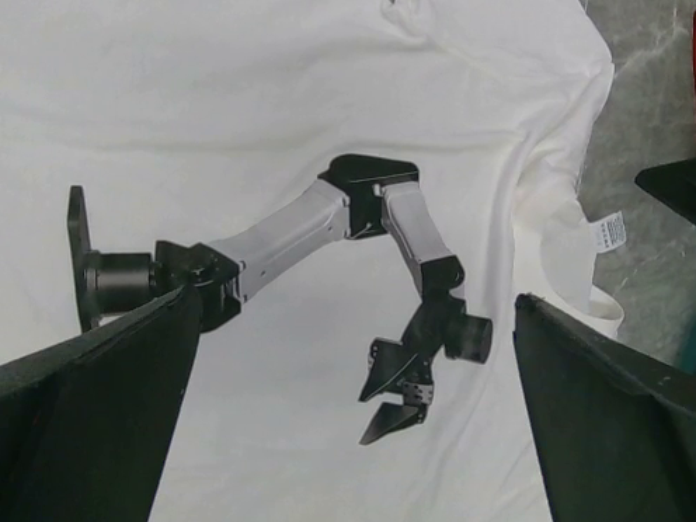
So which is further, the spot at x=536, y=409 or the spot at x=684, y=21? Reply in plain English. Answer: Of the spot at x=536, y=409 and the spot at x=684, y=21, the more distant from the viewpoint is the spot at x=684, y=21.
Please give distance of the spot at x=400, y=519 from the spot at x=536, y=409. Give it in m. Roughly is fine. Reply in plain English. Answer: The distance separating the spot at x=400, y=519 and the spot at x=536, y=409 is roughly 0.34 m.
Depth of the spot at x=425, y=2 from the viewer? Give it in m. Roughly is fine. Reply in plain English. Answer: The spot at x=425, y=2 appears at a camera distance of 0.42 m.
